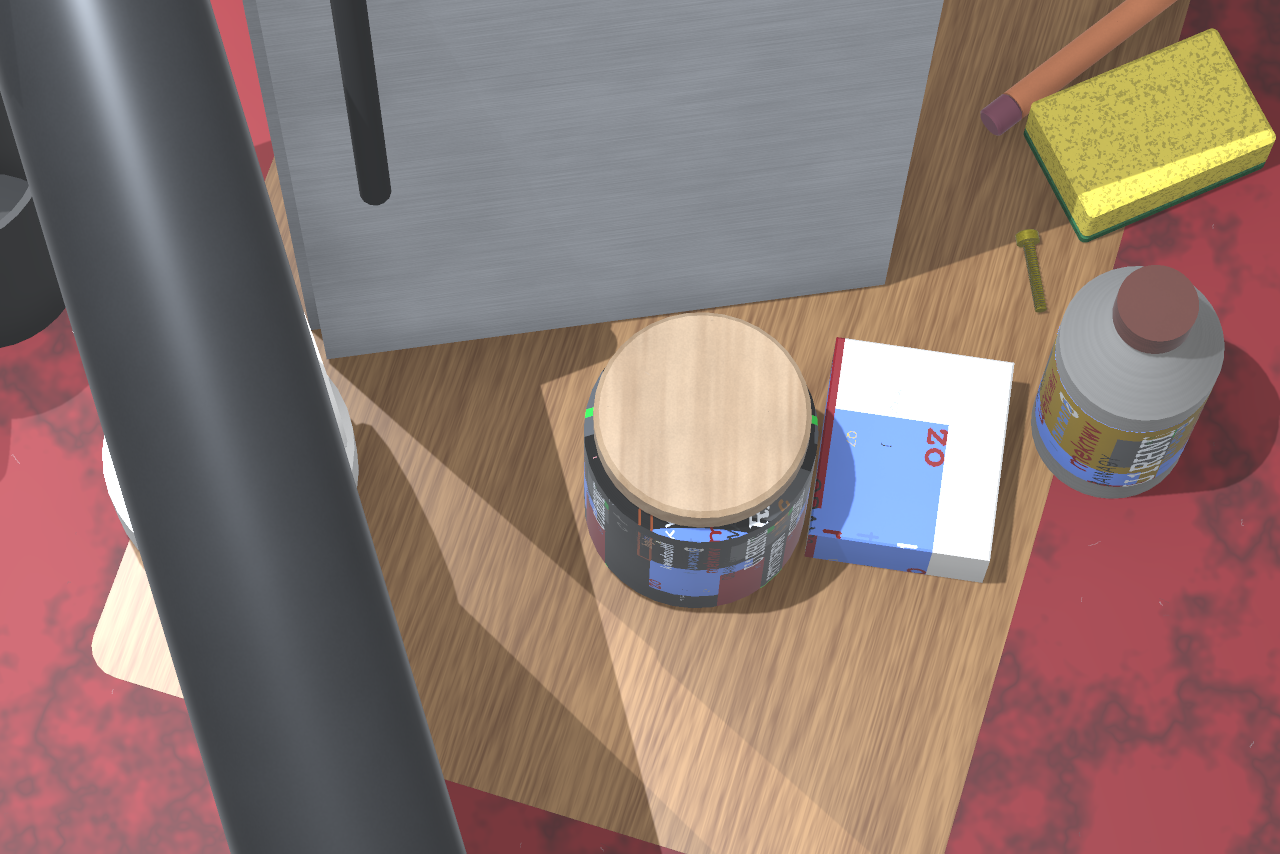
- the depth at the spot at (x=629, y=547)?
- ~136 centimeters
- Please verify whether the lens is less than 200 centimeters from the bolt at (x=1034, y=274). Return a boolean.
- true
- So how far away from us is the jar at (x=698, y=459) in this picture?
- ~131 centimeters
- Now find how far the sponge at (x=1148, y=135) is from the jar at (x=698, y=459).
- ~26 centimeters
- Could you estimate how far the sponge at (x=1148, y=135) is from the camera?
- ~145 centimeters
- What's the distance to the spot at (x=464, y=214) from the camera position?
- ~132 centimeters
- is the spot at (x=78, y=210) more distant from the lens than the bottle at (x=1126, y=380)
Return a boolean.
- false
